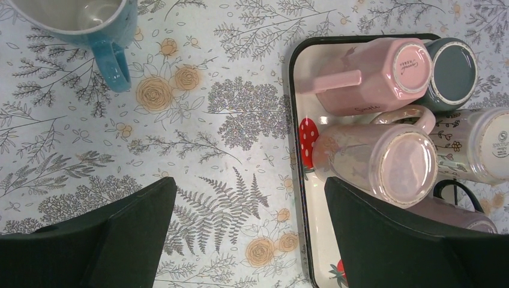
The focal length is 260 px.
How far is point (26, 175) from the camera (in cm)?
26.4
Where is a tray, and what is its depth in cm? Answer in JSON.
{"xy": [308, 59], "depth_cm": 33.1}
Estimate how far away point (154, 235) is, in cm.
11.6
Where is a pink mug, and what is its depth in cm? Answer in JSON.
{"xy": [370, 81], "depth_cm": 25.2}
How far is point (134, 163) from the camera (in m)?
0.29
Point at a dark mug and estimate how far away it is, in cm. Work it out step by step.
Pixel: (453, 82)
Endpoints: (441, 112), (455, 38)
Span in pixels = √((455 − 441)² + (112 − 38)²) = 75 px
True span ≈ 8.3 cm
Depth = focal length × true span ÷ span in pixels = 260 × 8.3 ÷ 75 = 28.8 cm
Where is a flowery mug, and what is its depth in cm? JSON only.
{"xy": [380, 156], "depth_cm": 23.9}
